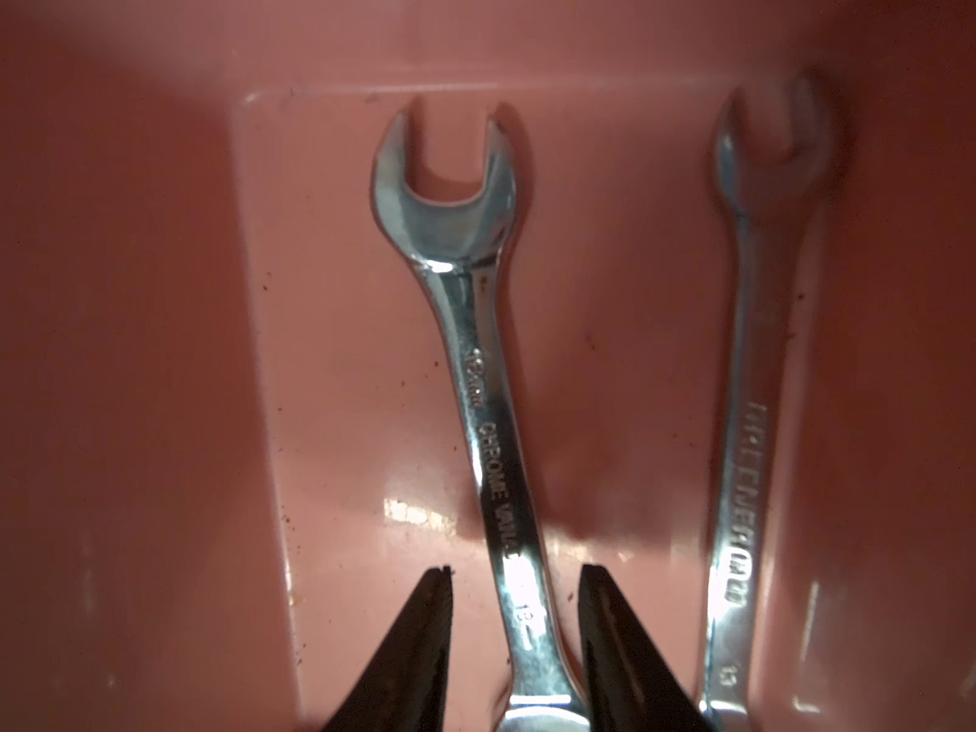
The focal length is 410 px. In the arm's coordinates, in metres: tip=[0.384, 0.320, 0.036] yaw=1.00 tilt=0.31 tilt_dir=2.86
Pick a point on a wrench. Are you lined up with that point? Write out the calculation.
Wrench: pixel (449, 237)
Where the gripper would land: (517, 551)
Error right in the picture ≈ -0.016 m
Error up in the picture ≈ 0.075 m
Picture right, in the arm's axes = (cos(yaw), sin(yaw)) = (cos(1.00), sin(1.00)) = (0.540, 0.841)
Picture up, in the arm's axes = (-sin(yaw), cos(yaw)) = (-0.841, 0.540)
Move = error right × picture right + error up × picture up = -0.016 × (0.540, 0.841) + 0.075 × (-0.841, 0.540) = (-0.072, 0.027) m
Goal = tip + move = (0.384, 0.320) + (-0.072, 0.027) = (0.312, 0.347) m
Length of the move = √((-0.072)² + 0.027²) = 0.077 m
Lined up (within 0.02 m)? 0.077 ≥ 0.02, so no
